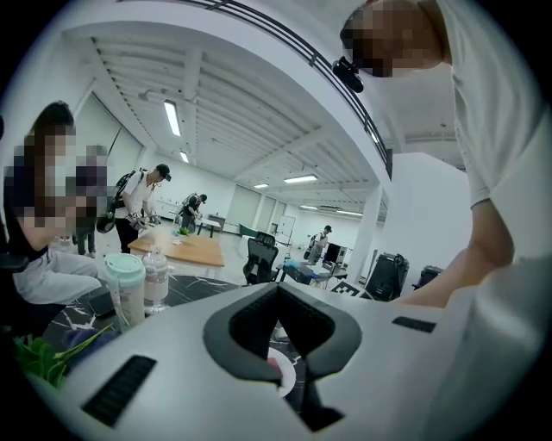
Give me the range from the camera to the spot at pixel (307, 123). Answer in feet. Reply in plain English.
The camera is 5.7ft from the spot at pixel (307, 123).
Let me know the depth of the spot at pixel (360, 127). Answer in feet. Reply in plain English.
The depth is 5.0ft.
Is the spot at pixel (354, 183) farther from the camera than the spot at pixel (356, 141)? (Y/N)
Y
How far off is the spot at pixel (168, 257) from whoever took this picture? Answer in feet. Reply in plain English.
The camera is 3.4ft from the spot at pixel (168, 257).
